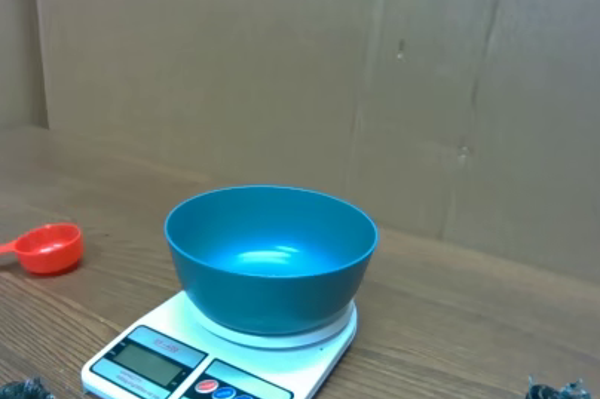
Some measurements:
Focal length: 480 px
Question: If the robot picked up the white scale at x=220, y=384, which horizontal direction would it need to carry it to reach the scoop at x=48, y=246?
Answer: left

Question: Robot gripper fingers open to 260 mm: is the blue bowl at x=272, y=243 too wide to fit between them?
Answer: no

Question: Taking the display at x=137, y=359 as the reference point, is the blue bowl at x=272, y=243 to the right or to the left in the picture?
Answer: right

